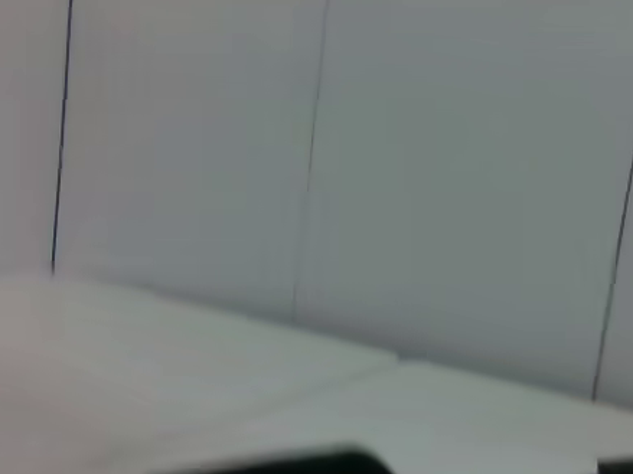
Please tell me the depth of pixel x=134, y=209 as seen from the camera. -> Roughly 45.7in.
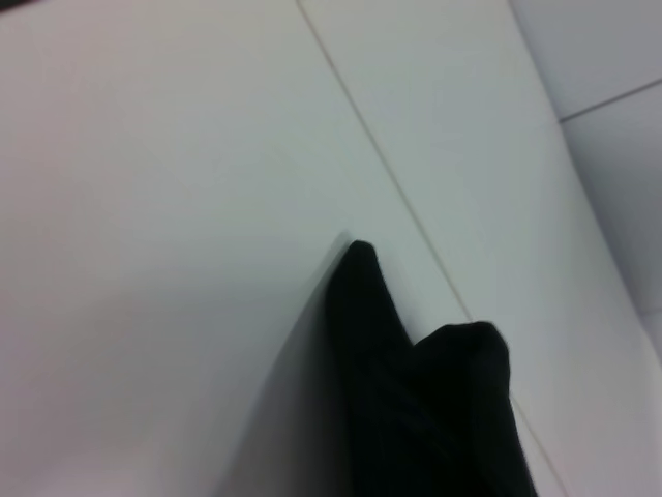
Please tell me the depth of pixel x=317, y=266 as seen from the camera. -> Roughly 11.3in.
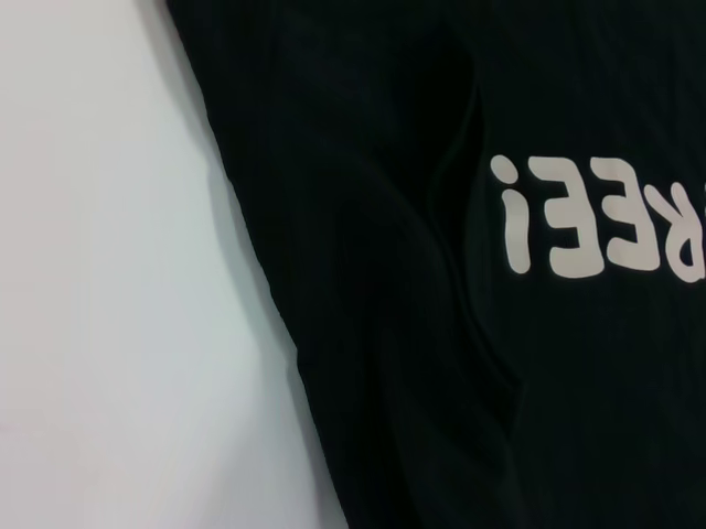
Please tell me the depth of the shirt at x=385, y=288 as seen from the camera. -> Roughly 8.1in.
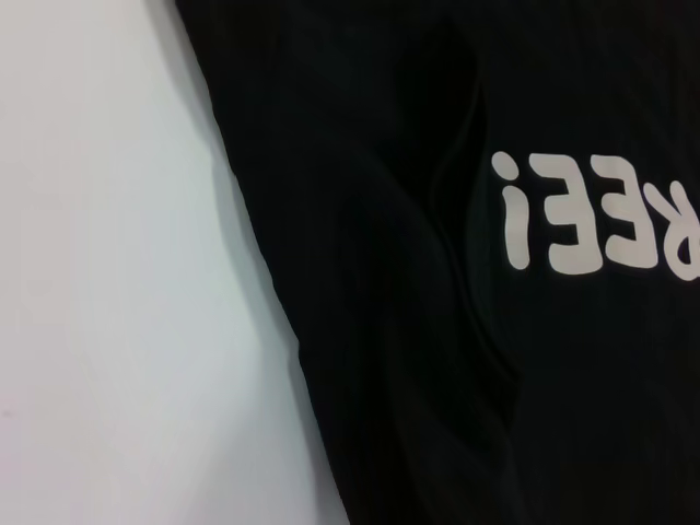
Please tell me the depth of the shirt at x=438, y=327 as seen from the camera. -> Roughly 8.2in.
